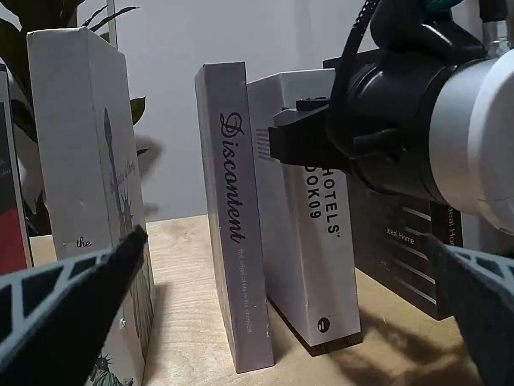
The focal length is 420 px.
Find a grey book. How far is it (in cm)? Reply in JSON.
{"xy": [219, 83], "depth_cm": 29.6}
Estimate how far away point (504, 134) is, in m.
0.15
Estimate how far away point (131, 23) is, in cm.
173.0
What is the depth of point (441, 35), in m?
0.20
